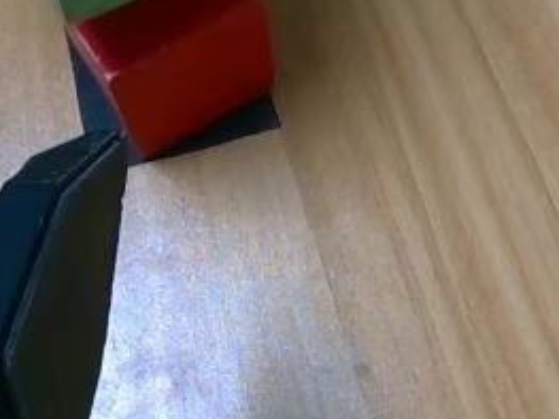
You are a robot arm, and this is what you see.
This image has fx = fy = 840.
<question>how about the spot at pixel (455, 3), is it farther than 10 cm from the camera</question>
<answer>yes</answer>
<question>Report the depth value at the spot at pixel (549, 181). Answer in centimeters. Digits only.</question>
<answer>20.0</answer>
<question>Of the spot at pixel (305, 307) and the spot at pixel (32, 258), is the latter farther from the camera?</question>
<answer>no</answer>
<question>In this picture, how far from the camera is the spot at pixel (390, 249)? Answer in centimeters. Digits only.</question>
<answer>19.4</answer>
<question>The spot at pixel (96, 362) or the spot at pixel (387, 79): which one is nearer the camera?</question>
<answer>spot at pixel (96, 362)</answer>
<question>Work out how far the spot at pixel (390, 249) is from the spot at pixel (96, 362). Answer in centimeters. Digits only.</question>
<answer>9.7</answer>
